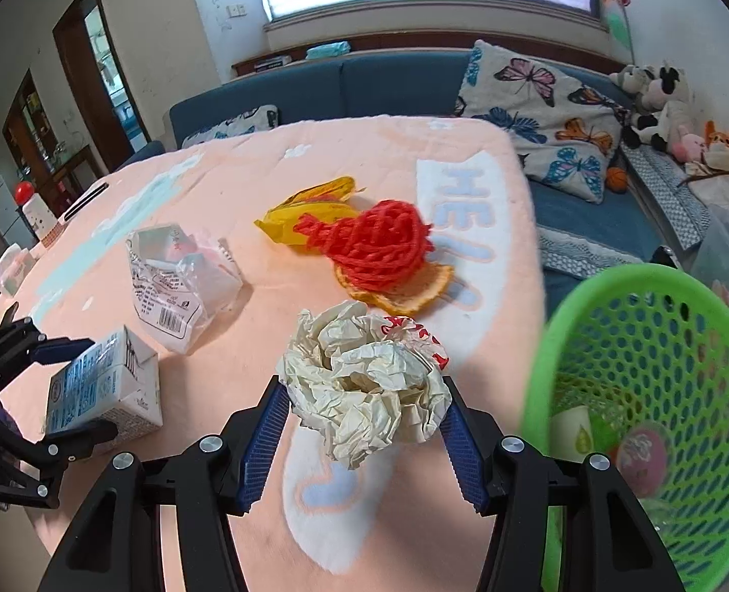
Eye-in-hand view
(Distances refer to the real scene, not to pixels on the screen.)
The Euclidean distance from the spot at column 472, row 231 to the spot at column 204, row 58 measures 177.0 cm.
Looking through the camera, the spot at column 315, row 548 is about 11.6 cm away.
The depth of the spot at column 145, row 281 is 20.0 cm.
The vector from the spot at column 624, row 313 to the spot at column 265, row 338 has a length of 28.1 cm.
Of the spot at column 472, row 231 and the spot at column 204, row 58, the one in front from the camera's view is the spot at column 472, row 231.
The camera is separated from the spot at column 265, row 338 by 20.5 cm.
